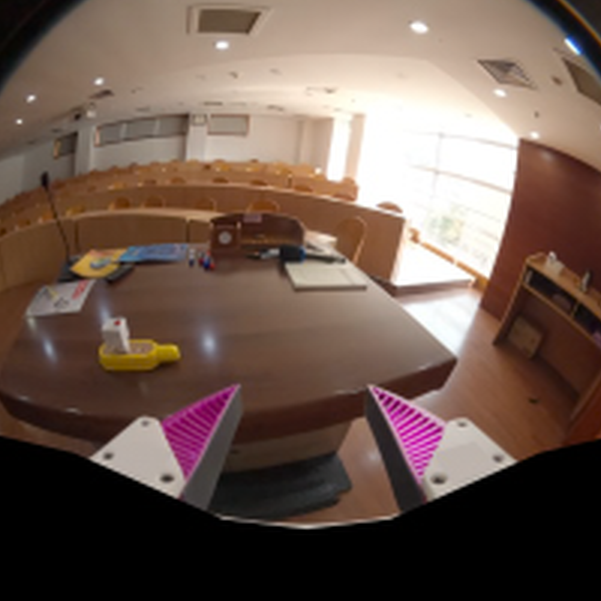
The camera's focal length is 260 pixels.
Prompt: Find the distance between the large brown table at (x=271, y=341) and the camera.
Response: Approximately 58.4cm.

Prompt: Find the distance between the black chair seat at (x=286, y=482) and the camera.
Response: Approximately 104.8cm.

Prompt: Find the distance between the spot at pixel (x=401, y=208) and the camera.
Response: Approximately 317.8cm.

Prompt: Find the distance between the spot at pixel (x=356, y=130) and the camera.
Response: Approximately 510.5cm.

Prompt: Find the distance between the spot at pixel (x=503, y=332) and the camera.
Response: Approximately 231.0cm.

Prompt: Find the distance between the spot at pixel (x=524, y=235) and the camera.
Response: Approximately 221.2cm.

